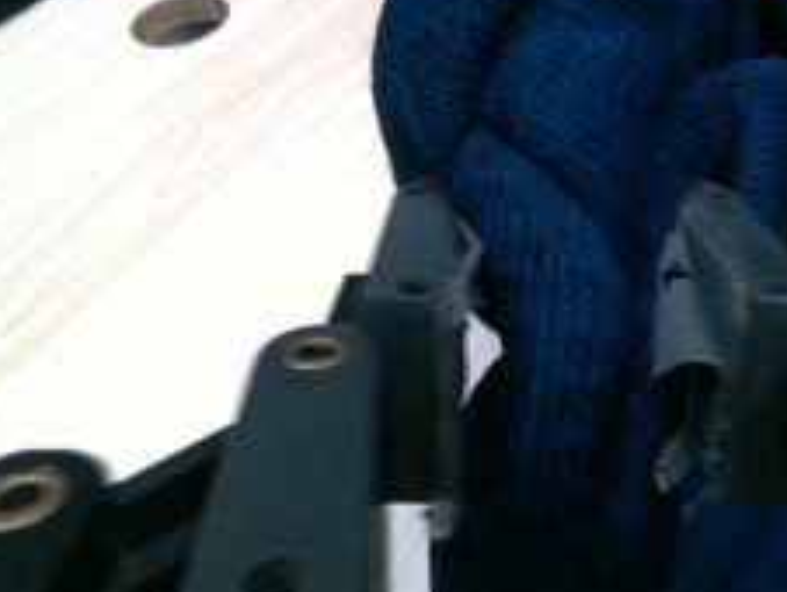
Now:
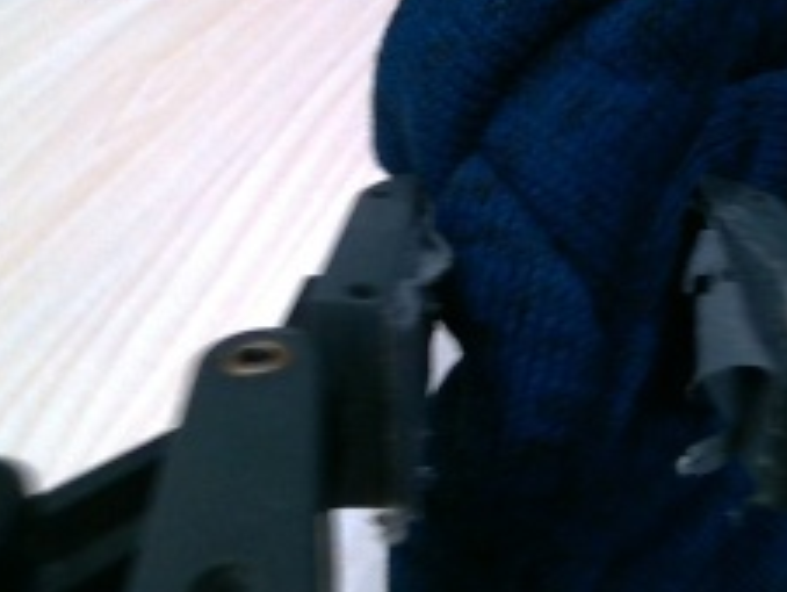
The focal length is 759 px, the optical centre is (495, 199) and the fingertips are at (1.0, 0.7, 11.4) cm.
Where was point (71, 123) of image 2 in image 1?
[129, 173]
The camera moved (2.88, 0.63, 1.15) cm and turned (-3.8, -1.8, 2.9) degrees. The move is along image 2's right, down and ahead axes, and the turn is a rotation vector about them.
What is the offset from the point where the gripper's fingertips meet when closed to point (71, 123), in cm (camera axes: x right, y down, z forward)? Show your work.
Same point in image 1: (129, 173)
Lens distortion: small
Corrected for the turn = (129, 173) rotated by (3.8, 1.8, -2.9) degrees = (155, 141)
Disparity in x = 155 - 71 = 84 px
Pixels from centre = 155 - 495 = -340 px
Depth = (focal length * move right - pixels from centre * move ahead) / disparity = (759 * 2.88 - (-340) * 1.15) / 84 = (2185.92 - (-391)) / 84 = 2576.92 / 84 = 30.7 cm
Right of the camera ≈ -17.3 cm
Down from the camera ≈ -3.1 cm
From the fingertips = (right, down, depth) - fingertips = (-17.3, -3.1, 30.7) - (1.0, 0.7, 11.4) = (-18.3, -3.8, 19.3) cm
Would the fingertips close on that exact spot? no
